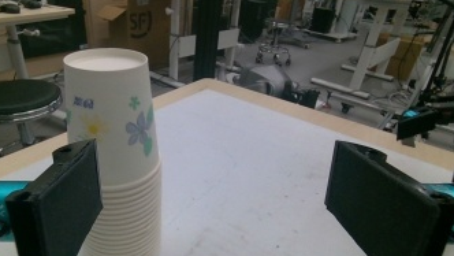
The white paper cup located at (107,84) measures 55 millimetres across.
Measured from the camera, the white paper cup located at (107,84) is 174 millimetres away.
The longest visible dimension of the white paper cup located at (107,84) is 94 millimetres.
